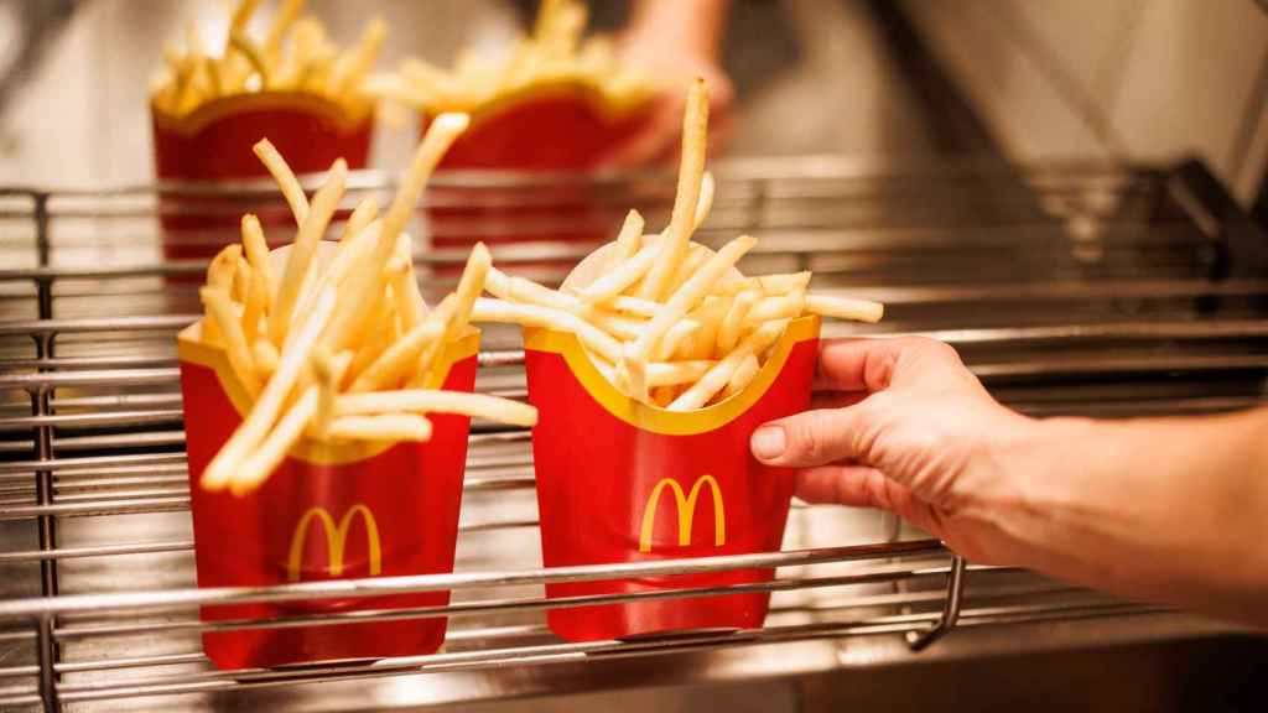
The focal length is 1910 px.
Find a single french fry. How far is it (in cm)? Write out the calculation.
Position in the image: (685, 192)
Edges: (659, 298), (702, 81)
Size in pixels = √((702 − 659)² + (298 − 81)²) = 221 px
Real size ≈ 8.0 cm
Depth = focal length × real size ÷ size in pixels = 1910 × 8.0 ÷ 221 = 69.1 cm
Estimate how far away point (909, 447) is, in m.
0.684
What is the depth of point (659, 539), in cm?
69.0
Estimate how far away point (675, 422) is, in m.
0.678
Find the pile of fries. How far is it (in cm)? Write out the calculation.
Position in the image: (671, 301)
Edges: (473, 312), (881, 305)
Size in pixels = √((881 − 473)² + (312 − 305)²) = 408 px
Real size ≈ 14.7 cm
Depth = focal length × real size ÷ size in pixels = 1910 × 14.7 ÷ 408 = 68.8 cm
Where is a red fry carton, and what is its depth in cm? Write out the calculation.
Position in the image: (656, 487)
Edges: (578, 639), (799, 318)
Size in pixels = √((799 − 578)² + (639 − 318)²) = 390 px
Real size ≈ 14.1 cm
Depth = focal length × real size ÷ size in pixels = 1910 × 14.1 ÷ 390 = 69.1 cm
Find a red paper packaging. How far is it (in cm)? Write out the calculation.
Position in the image: (323, 520)
Edges: (190, 477), (453, 563)
Size in pixels = √((453 − 190)² + (563 − 477)²) = 277 px
Real size ≈ 9.5 cm
Depth = focal length × real size ÷ size in pixels = 1910 × 9.5 ÷ 277 = 65.5 cm
